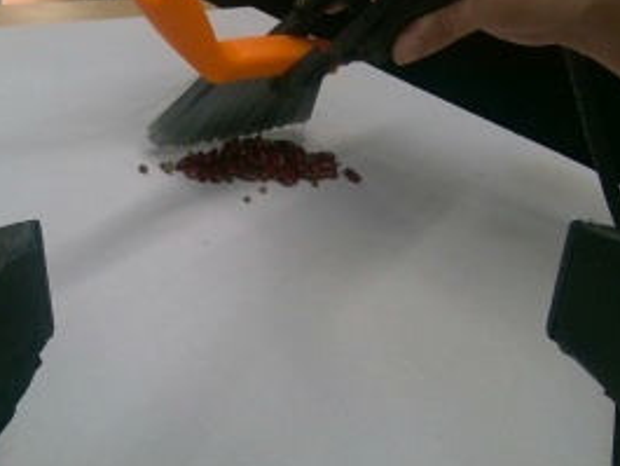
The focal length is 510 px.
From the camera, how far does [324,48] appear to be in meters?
0.311

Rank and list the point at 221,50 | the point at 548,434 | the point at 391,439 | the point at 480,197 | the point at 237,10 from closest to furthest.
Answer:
the point at 391,439
the point at 548,434
the point at 221,50
the point at 480,197
the point at 237,10

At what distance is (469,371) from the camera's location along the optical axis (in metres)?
0.253

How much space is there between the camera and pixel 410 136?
48.1 cm

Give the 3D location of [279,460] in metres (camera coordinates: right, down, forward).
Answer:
(-0.011, 0.081, 0.181)

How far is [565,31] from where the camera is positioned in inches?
12.97

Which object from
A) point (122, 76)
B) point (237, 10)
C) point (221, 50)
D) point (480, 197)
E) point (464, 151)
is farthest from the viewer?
point (237, 10)

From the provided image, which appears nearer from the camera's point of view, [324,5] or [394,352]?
[394,352]

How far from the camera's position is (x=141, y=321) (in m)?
0.206

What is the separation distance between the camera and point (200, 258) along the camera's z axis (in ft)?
0.817

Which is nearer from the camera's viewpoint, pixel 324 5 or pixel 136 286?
pixel 136 286

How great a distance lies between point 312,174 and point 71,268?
0.184 meters

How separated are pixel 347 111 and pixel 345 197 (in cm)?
16.3

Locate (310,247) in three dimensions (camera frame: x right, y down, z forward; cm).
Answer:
(-0.1, 0.8, 29.0)

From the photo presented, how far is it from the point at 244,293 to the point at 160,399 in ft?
0.234

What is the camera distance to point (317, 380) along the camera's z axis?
0.216 m

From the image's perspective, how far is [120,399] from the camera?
0.578 ft

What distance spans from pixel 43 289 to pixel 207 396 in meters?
0.122

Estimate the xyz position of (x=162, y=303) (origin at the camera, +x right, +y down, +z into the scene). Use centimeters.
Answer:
(-6.5, 3.1, 21.8)

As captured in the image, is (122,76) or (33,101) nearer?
(33,101)

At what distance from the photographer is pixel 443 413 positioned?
0.226 metres

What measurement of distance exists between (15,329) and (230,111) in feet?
0.872
